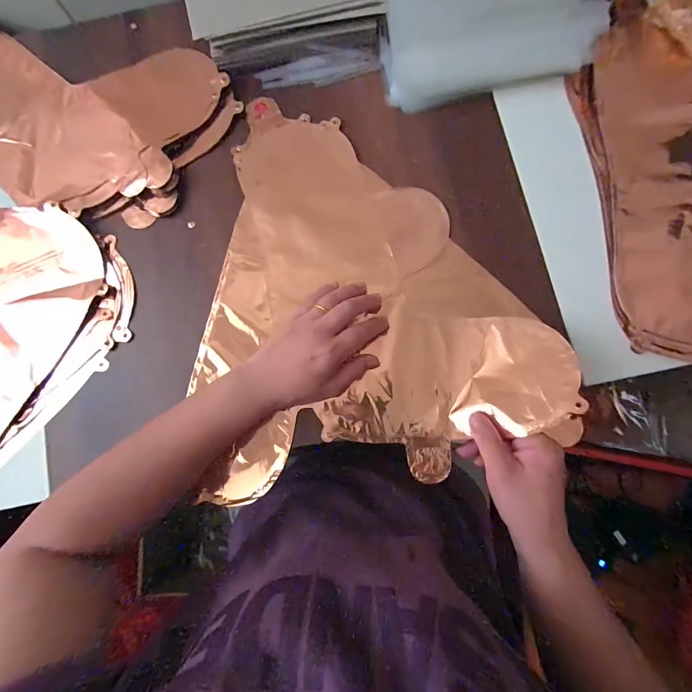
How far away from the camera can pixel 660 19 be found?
14.58 inches

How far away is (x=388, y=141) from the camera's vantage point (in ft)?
1.227

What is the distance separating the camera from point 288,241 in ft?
1.184

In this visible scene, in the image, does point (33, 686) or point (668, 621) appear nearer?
point (33, 686)

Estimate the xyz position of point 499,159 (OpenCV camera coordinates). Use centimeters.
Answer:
(17.4, -21.1, 36.3)

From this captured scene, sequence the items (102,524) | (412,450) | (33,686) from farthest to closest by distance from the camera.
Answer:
(412,450) > (102,524) > (33,686)

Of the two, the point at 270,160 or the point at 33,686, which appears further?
the point at 270,160

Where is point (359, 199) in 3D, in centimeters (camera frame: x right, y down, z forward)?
(1.5, -16.5, 36.1)

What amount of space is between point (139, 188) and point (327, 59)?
26.7 centimetres

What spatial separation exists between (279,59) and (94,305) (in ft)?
1.171

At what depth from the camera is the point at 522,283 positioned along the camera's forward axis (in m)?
0.347

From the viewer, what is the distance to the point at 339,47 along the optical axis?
1.237ft

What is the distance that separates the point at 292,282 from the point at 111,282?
202 millimetres

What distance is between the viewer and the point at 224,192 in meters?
0.368

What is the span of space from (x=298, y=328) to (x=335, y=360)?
0.148 feet

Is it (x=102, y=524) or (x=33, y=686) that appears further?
(x=102, y=524)

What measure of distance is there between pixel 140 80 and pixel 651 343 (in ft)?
2.082

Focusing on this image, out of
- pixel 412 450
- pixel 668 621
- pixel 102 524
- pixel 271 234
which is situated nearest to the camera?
pixel 102 524

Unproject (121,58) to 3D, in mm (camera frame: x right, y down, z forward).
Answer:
(-294, -377, 421)

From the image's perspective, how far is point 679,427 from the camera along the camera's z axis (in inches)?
22.93

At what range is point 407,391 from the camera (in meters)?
0.339

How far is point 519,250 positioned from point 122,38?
0.560m

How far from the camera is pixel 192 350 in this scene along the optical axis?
13.69 inches
